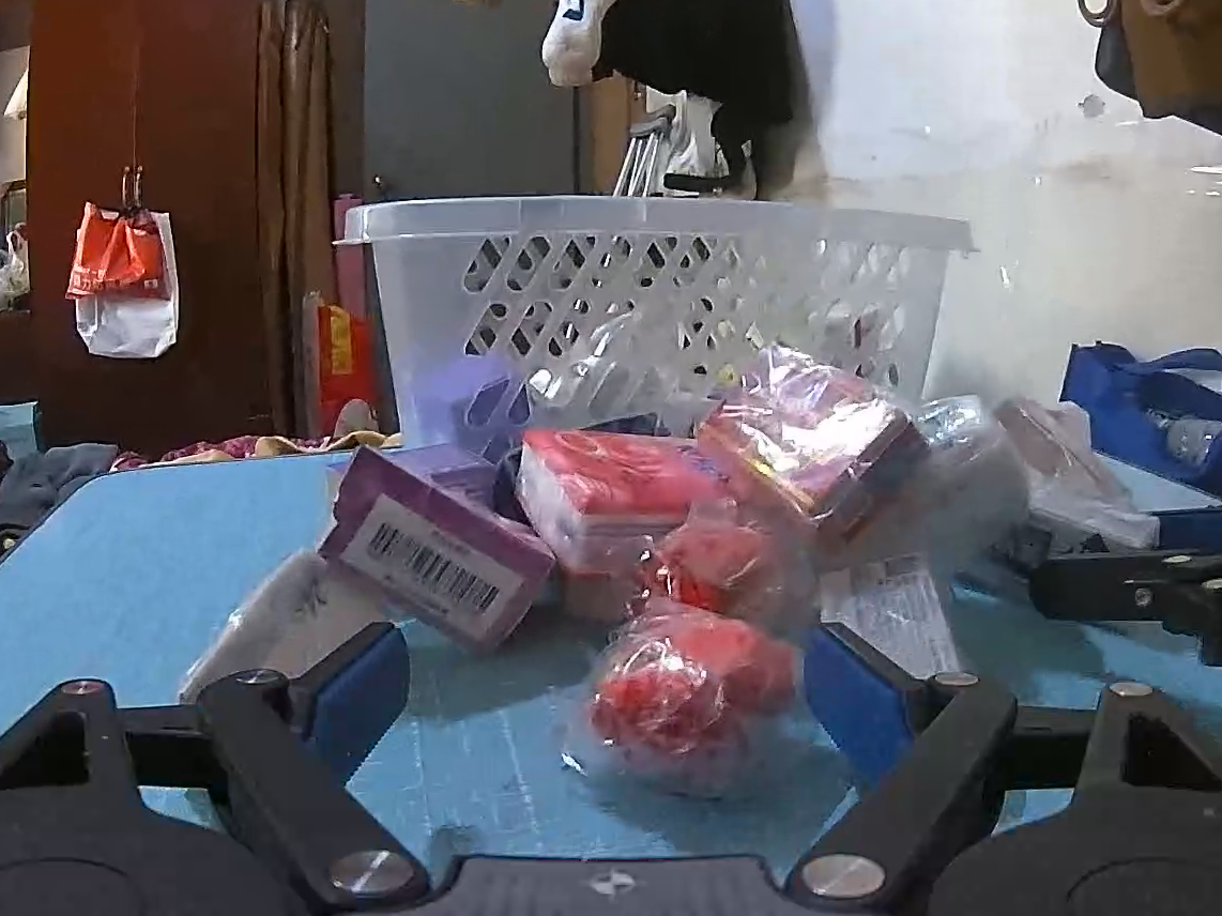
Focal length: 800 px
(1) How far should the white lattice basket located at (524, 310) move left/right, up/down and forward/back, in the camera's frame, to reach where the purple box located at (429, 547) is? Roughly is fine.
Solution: Left 2 centimeters, down 8 centimeters and back 9 centimeters
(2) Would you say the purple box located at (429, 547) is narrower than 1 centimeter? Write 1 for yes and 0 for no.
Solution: 0
